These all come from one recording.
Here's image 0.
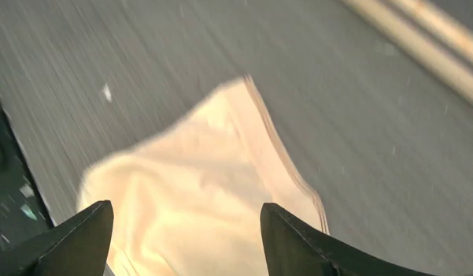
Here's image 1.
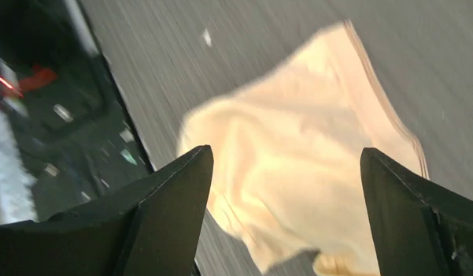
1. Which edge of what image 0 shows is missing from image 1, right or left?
Right.
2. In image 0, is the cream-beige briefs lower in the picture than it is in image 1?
Yes.
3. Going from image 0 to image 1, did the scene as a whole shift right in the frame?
Yes.
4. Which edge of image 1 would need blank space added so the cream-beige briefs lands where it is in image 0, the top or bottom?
Top.
